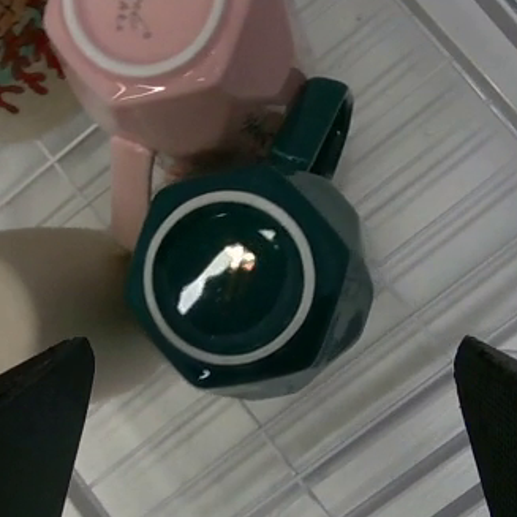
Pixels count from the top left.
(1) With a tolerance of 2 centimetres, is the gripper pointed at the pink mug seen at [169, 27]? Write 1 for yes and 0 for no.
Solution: 0
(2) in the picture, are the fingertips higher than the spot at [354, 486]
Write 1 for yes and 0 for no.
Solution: 1.
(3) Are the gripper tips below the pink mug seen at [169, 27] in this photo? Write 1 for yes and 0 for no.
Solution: 1.
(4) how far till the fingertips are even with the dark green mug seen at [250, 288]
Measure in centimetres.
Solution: 1.9 centimetres.
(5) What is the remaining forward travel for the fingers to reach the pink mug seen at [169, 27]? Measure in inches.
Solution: 3.1 inches.
